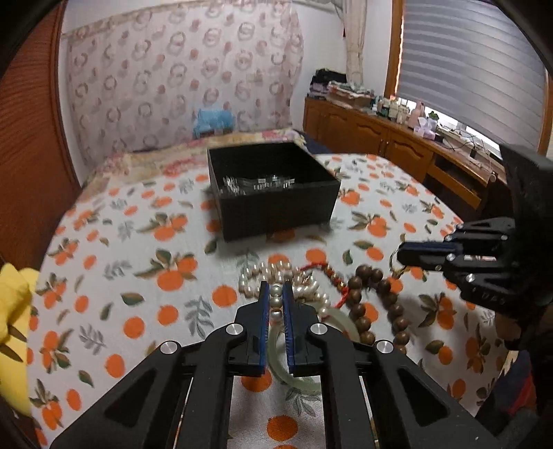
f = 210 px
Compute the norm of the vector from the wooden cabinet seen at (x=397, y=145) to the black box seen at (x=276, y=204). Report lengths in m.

1.420 meters

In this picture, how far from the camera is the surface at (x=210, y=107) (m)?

1.684 meters

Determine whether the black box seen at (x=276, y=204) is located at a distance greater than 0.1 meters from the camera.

Yep

